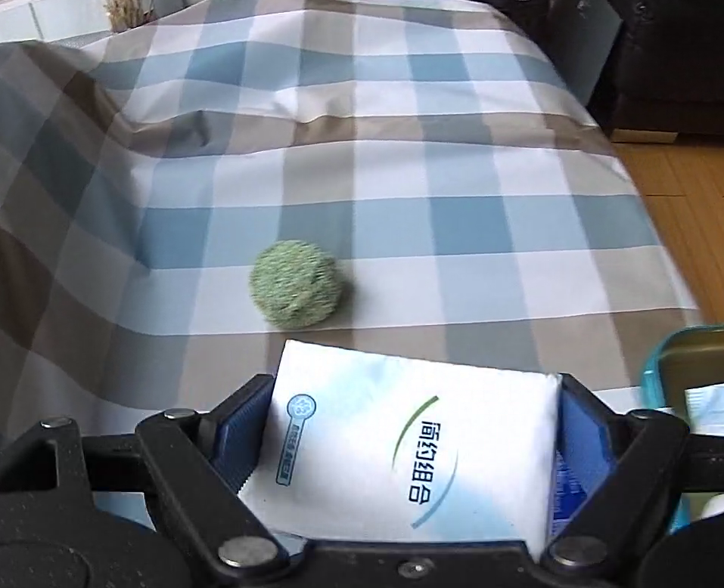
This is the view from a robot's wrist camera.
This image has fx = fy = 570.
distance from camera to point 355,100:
55.1 centimeters
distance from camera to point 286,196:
48.1 centimeters
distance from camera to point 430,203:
46.6 centimeters
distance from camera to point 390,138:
50.0 centimeters
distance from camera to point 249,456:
11.8 centimeters
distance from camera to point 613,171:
48.3 centimeters
